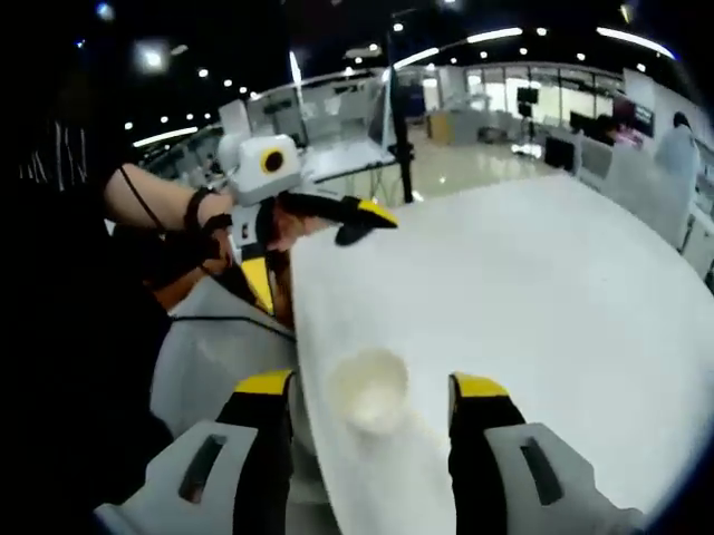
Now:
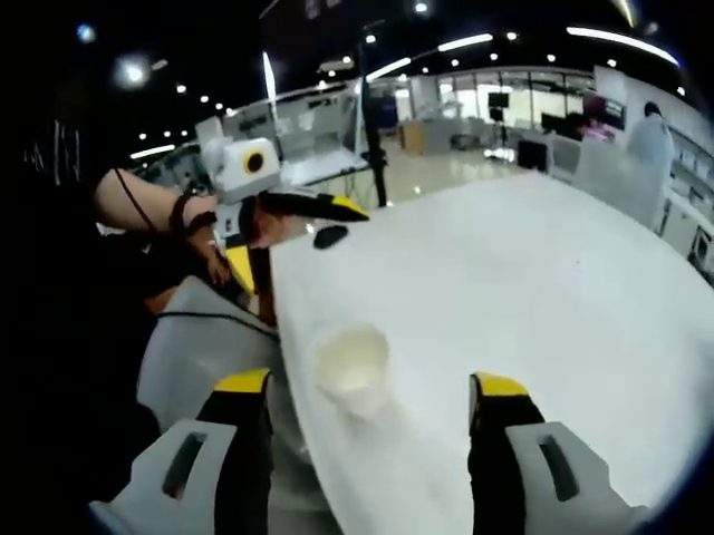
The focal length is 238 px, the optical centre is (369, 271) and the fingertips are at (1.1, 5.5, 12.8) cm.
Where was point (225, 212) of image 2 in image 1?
[242, 215]
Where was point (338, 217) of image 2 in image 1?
[363, 222]
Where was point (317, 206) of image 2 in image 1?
[341, 210]
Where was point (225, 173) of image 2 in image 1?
[242, 172]
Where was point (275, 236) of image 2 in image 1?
[295, 236]
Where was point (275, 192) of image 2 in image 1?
[296, 192]
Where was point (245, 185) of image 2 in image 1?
[264, 186]
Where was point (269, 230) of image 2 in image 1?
[289, 230]
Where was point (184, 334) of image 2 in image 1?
[199, 339]
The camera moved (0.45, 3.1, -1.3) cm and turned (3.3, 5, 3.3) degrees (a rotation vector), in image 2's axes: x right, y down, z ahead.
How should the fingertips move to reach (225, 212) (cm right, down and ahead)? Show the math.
Same point in image 1: (242, 215)
Lens distortion: too large to triangulate
Depth ≈ 22.1 cm
Right of the camera ≈ -15.8 cm
Down from the camera ≈ -6.5 cm
From the fingertips = (right, down, depth) - fingertips = (-15.8, -6.5, 22.1) - (1.1, 5.5, 12.8) = (-16.9, -12.0, 9.3) cm
If I closed now, would that point be between the fingertips? no
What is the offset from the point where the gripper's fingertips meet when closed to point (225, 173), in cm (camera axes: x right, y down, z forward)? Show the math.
Same point in image 1: (242, 172)
Lens distortion: too large to triangulate
Depth ≈ 20.5 cm
Right of the camera ≈ -15.4 cm
Down from the camera ≈ -10.6 cm
From the fingertips = (right, down, depth) - fingertips = (-15.4, -10.6, 20.5) - (1.1, 5.5, 12.8) = (-16.5, -16.1, 7.7) cm
If I closed now, would that point be between the fingertips? no
